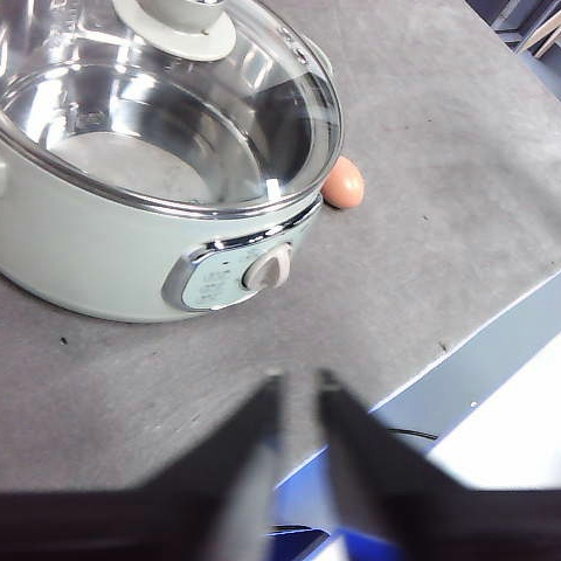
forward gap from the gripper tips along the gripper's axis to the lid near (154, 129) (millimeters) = 348
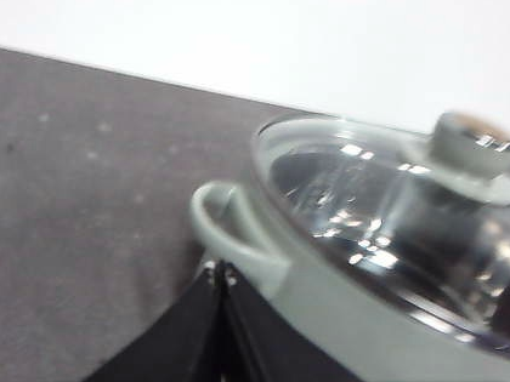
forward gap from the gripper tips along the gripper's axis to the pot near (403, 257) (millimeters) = 250
